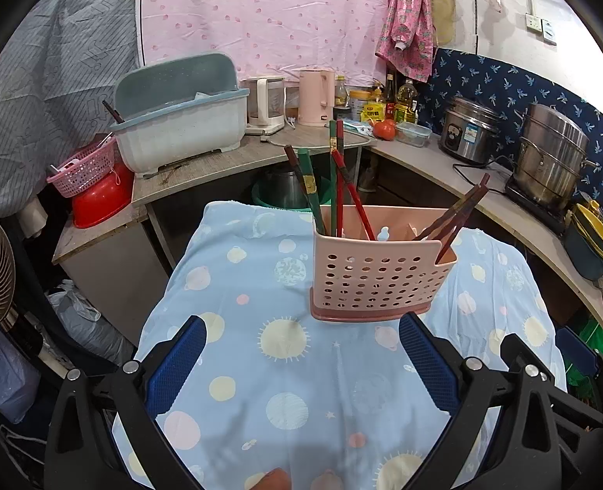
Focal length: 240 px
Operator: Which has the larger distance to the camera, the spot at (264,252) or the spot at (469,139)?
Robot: the spot at (469,139)
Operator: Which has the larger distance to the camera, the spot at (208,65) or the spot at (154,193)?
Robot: the spot at (208,65)
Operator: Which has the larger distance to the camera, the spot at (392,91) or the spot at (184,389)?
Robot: the spot at (392,91)
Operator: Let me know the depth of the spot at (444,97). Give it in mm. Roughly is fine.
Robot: 918 mm
